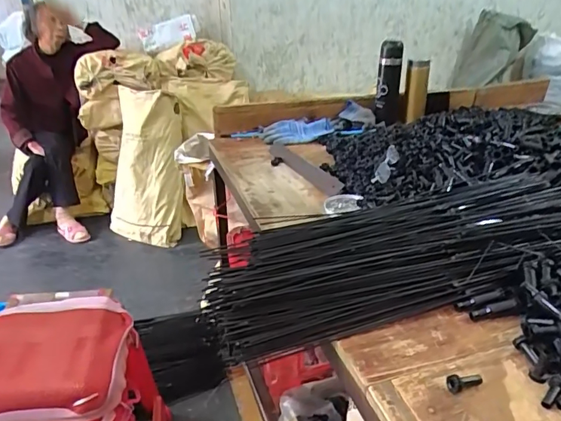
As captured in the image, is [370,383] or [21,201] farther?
[21,201]

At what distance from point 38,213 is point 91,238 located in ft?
0.980

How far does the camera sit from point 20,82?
7.125 feet

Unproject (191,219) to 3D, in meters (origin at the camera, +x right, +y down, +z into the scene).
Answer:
(-0.423, 0.041, 2.204)

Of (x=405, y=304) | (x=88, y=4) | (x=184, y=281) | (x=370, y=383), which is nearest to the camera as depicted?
(x=370, y=383)

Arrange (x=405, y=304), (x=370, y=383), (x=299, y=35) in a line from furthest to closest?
(x=299, y=35), (x=405, y=304), (x=370, y=383)

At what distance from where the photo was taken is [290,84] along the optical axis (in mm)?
2676

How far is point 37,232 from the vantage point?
2108 mm

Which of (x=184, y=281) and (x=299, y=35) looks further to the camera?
(x=299, y=35)

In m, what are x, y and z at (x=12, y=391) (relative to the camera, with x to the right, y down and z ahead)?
(-0.483, 0.325, 0.834)

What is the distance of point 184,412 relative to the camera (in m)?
1.353

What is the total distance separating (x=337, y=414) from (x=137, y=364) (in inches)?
19.95

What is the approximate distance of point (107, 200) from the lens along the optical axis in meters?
2.308

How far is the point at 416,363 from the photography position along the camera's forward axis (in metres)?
0.529

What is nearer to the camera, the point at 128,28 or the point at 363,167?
the point at 363,167

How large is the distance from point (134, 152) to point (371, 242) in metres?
1.534

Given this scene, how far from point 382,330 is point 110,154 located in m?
1.993

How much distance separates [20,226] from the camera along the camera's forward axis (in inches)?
84.65

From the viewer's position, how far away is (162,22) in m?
2.479

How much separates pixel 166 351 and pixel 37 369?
57.8cm

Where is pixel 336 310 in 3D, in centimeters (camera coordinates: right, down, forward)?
(7.0, 12.6, 58.6)

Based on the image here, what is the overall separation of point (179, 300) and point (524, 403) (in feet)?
4.772

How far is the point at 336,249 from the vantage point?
645mm
